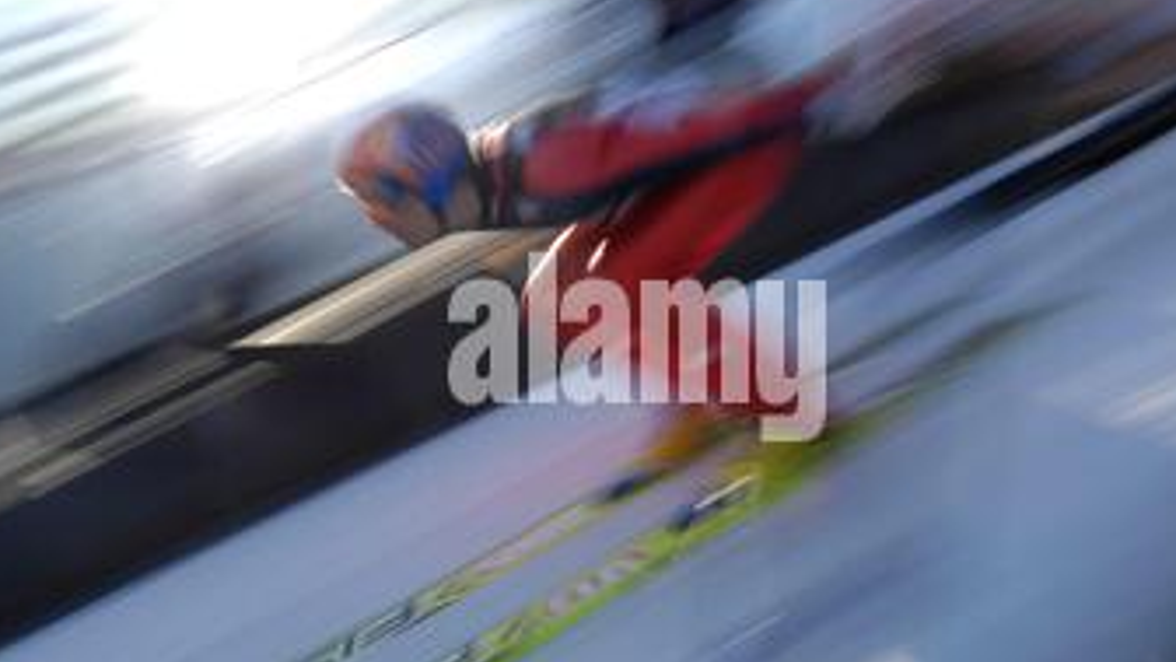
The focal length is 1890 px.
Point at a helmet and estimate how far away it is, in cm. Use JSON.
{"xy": [407, 159], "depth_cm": 379.1}
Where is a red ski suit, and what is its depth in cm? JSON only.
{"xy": [649, 197], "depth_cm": 388.0}
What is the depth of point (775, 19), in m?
3.867
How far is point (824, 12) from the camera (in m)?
3.867
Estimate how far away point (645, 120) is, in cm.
384.6
